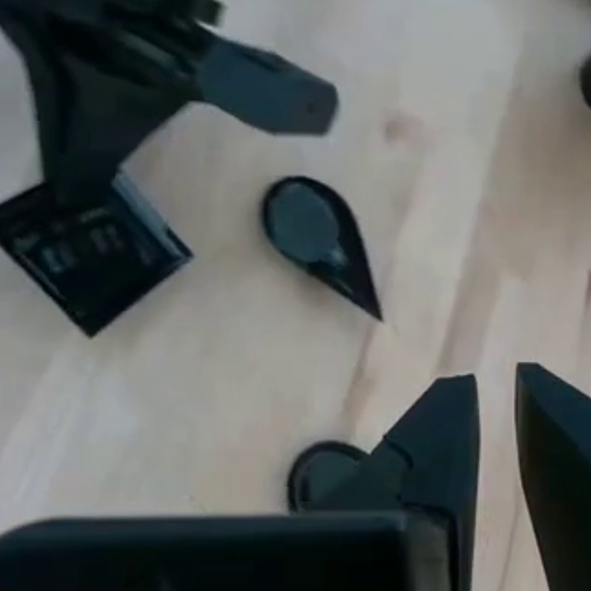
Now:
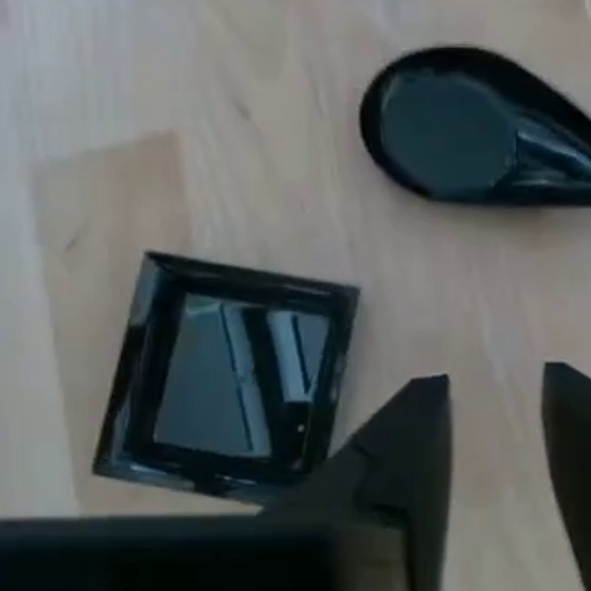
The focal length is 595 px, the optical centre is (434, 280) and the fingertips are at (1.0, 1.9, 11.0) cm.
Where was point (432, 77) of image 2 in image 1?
[311, 193]
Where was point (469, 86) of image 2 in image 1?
[325, 209]
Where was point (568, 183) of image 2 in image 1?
[340, 284]
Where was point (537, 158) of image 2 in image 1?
[335, 265]
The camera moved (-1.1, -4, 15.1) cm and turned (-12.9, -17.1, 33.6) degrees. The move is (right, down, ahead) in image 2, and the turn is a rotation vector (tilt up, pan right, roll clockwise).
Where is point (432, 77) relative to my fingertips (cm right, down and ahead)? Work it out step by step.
Match in image 1: (311, 193)
Lens distortion: small, but the parallax is too slight for a reliable depth
Depth by eye ≈ 18.2 cm
Right of the camera = (x - centre x) · depth / focal length = (432 - 434) · 18.2 / 595 = -0.1 cm
Down from the camera = (y - centre y) · depth / focal length = (77 - 280) · 18.2 / 595 = -6.2 cm
Offset = (right, down, depth) - fingertips = (-0.1, -6.2, 18.2) - (1.0, 1.9, 11.0) = (-1.1, -8.1, 7.2) cm
Is that point where the fingertips would close? no
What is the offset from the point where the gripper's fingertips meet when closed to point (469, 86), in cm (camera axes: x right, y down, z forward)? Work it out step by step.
Match in image 1: (325, 209)
Lens distortion: small, but the parallax is too slight for a reliable depth
Depth by eye ≈ 17.9 cm
Right of the camera = (x - centre x) · depth / focal length = (469 - 434) · 17.9 / 595 = 1.1 cm
Down from the camera = (y - centre y) · depth / focal length = (86 - 280) · 17.9 / 595 = -5.8 cm
Offset = (right, down, depth) - fingertips = (1.1, -5.8, 17.9) - (1.0, 1.9, 11.0) = (0.1, -7.7, 6.9) cm
Is that point where the fingertips would close? no
